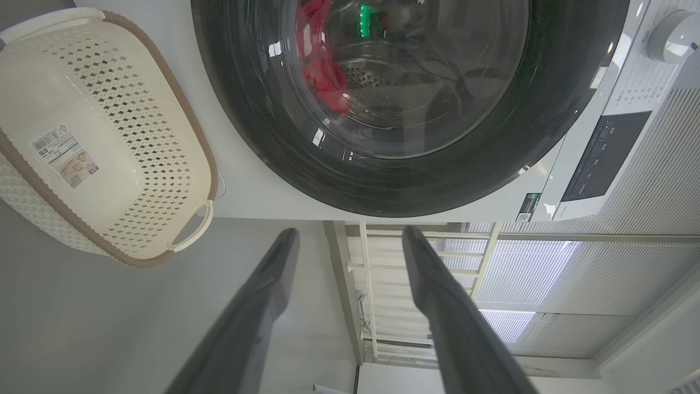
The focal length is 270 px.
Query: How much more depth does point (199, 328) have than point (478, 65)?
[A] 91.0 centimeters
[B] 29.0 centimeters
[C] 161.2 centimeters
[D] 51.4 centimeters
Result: B
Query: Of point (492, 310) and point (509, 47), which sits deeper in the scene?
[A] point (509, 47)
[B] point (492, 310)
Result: B
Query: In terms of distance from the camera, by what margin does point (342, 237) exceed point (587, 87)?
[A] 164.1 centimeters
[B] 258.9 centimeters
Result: A
